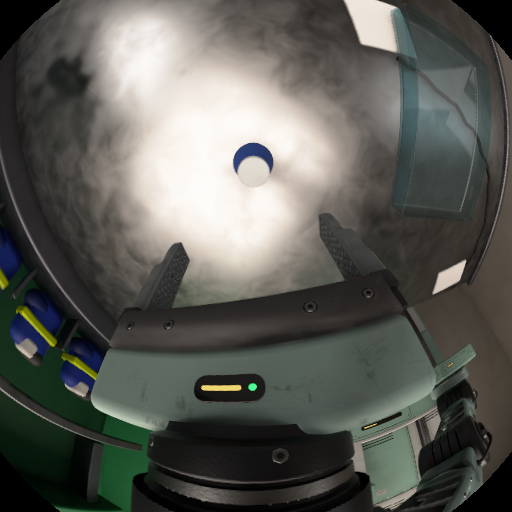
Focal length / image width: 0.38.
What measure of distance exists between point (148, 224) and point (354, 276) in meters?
0.320

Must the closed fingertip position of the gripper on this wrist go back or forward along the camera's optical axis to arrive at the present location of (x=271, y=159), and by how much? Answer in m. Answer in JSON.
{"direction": "forward", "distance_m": 0.051}

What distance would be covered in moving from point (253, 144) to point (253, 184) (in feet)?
0.243

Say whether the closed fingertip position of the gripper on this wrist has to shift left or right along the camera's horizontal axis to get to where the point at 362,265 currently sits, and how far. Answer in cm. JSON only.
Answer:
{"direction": "right", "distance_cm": 5.7}

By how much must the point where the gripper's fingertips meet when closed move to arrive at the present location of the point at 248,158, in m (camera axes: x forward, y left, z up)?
(-0.003, 0.002, 0.068)

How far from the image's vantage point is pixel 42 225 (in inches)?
10.00

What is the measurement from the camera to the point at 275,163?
0.251 m

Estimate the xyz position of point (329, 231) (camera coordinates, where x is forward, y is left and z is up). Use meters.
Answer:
(0.120, -0.048, 0.016)

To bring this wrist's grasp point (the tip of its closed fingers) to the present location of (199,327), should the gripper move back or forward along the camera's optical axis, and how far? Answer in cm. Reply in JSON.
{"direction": "back", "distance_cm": 9.1}

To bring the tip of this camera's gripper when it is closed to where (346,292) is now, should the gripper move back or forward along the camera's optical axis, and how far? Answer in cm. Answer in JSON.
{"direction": "back", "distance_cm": 9.2}

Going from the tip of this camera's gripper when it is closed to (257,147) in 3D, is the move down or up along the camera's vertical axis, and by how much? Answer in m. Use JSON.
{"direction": "up", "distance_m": 0.106}

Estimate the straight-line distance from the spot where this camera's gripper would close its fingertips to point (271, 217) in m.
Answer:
0.156

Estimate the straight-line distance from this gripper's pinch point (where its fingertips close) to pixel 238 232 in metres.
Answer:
0.163

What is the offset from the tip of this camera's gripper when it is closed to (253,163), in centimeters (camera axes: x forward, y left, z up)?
(0.0, -0.3, 6.4)

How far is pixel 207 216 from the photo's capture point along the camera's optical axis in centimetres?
29.5

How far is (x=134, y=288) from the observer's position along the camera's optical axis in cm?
38.3

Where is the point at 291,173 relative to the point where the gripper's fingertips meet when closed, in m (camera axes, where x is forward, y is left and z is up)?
(0.107, -0.056, 0.105)

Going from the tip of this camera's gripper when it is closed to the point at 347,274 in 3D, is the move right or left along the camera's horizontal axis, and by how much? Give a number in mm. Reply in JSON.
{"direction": "right", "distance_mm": 55}

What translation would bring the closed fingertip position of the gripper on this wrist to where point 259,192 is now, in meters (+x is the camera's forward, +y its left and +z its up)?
(0.123, -0.010, 0.079)

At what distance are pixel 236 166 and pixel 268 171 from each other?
0.190 ft
